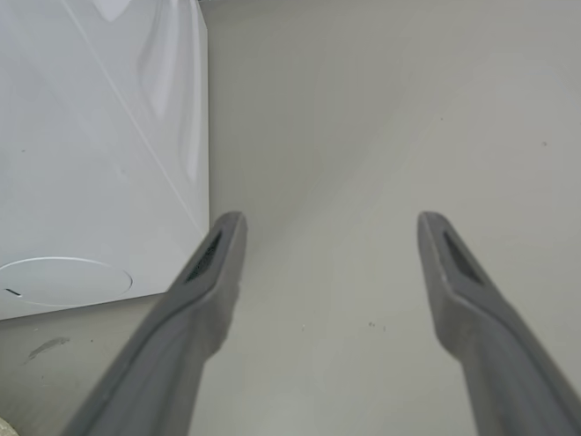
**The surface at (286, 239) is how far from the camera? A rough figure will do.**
About 517 mm

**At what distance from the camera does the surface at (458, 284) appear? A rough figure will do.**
About 87 mm

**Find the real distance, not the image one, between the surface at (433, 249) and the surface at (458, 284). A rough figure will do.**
About 13 mm

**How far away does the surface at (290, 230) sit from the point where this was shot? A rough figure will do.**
About 523 mm

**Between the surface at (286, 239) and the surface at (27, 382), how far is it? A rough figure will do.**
About 303 mm

